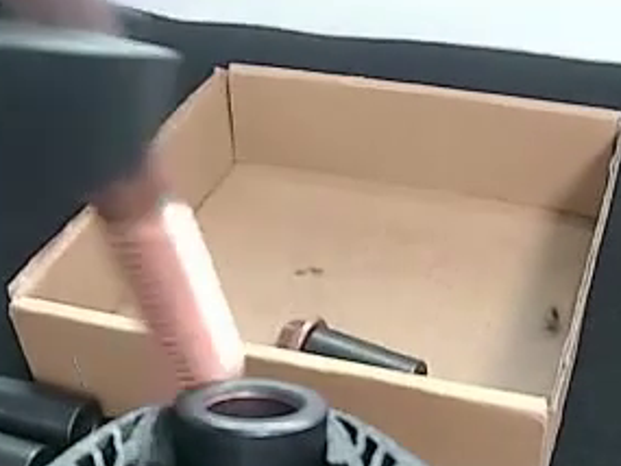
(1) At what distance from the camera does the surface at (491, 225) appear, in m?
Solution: 0.385
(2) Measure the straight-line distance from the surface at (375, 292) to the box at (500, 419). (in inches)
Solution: 4.4
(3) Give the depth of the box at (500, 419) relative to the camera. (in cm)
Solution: 24.9
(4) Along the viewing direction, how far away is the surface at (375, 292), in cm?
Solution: 35.6
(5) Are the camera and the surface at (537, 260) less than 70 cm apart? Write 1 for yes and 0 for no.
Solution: 1
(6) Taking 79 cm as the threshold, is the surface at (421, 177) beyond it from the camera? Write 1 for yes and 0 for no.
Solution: 0
